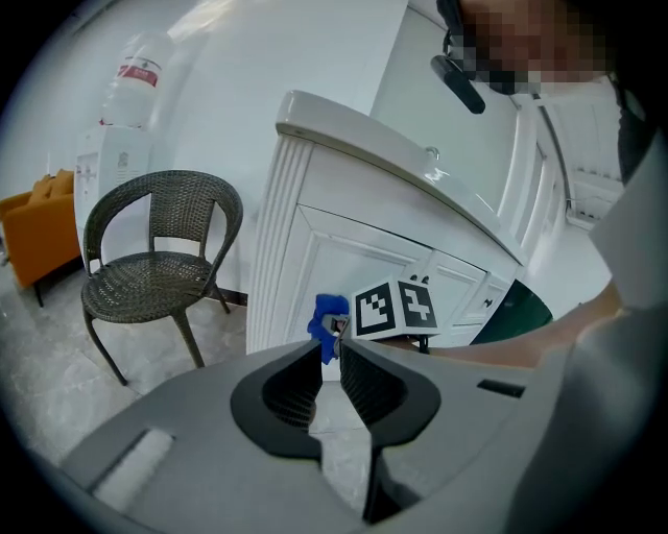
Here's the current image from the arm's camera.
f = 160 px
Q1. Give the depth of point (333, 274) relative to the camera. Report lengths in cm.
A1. 29.1

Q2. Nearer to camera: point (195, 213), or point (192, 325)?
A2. point (195, 213)

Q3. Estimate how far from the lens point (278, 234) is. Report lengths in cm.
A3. 23.4

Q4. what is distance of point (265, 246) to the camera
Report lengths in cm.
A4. 24.1

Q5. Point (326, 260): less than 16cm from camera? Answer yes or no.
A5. no

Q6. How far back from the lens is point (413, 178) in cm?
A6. 21.7

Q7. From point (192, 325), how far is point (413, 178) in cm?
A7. 101.8

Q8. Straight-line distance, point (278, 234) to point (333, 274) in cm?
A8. 12.2

